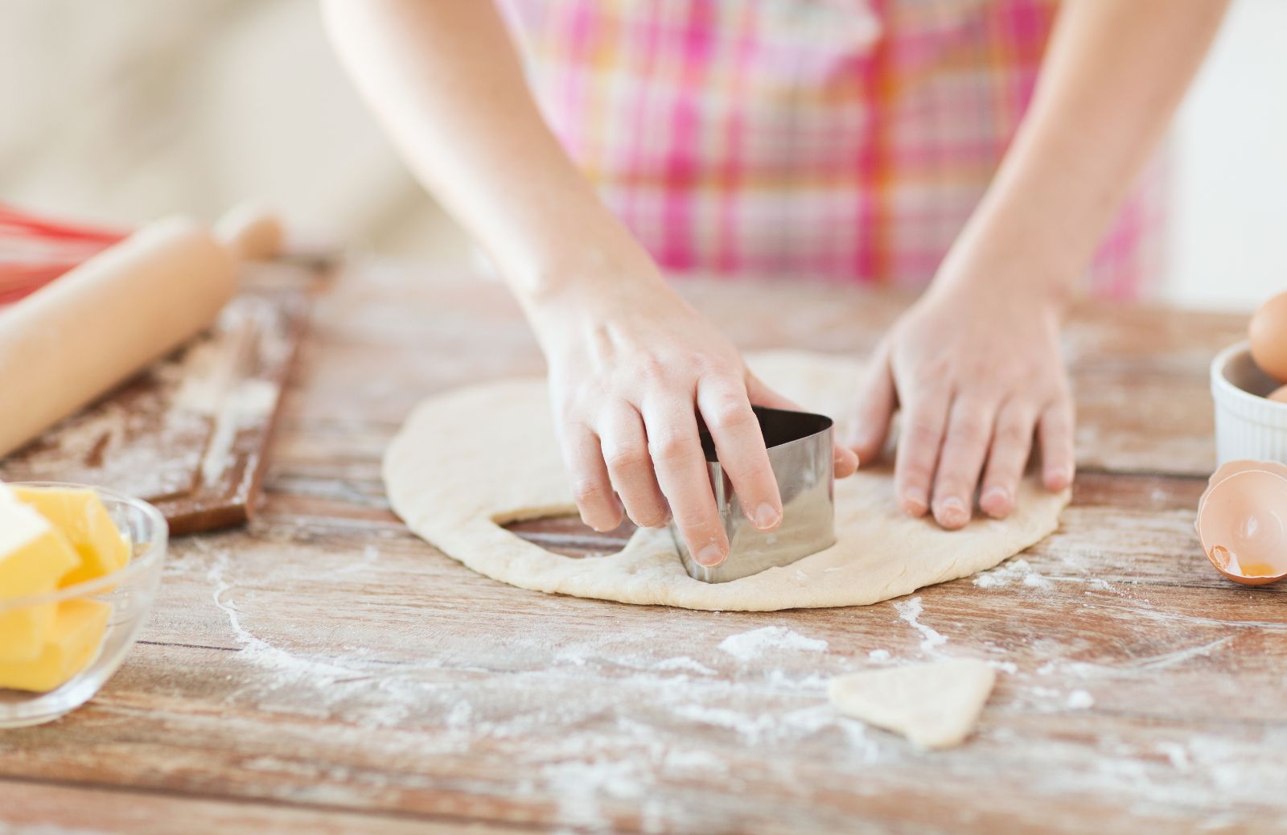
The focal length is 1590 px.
Taking depth into account, the rolled out dough located at (528, 476) and the yellow butter cube located at (81, 529) are 25.7 centimetres apart.
The distance from point (856, 89) to the metal cookie cutter located at (795, 493) is 40.3 centimetres.
Measured from the camera, the yellow butter cube located at (81, 529) is 61.6 centimetres away.
Of the metal cookie cutter located at (795, 493) and point (1087, 22), the more distant from the viewpoint is point (1087, 22).
